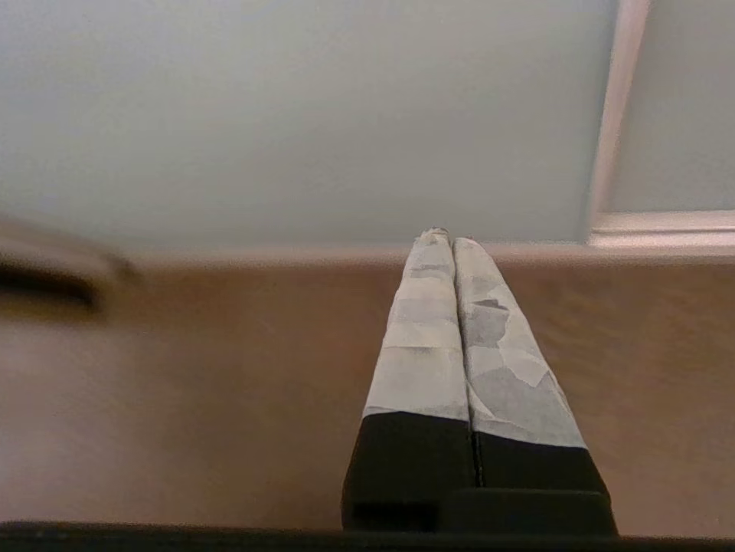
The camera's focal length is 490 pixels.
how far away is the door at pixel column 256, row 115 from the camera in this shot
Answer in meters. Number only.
0.380
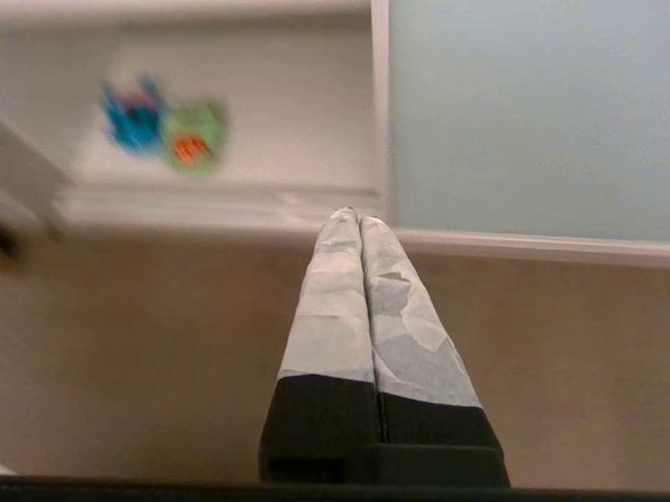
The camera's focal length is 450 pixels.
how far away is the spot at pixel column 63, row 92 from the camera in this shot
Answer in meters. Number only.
0.995
